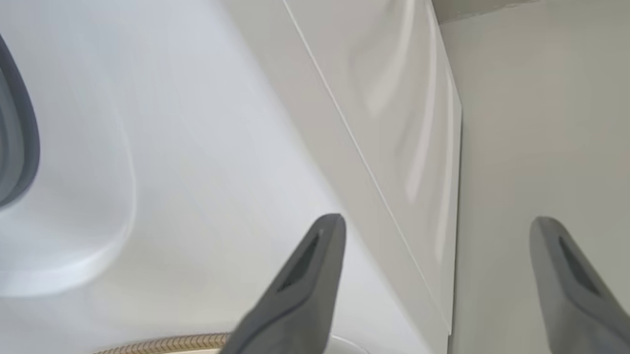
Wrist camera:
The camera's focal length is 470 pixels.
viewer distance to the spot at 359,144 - 12 inches.
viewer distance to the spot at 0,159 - 13 inches.
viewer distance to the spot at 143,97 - 9 inches.
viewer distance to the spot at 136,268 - 14 inches.
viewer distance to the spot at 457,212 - 21 inches.
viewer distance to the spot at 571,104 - 23 inches.
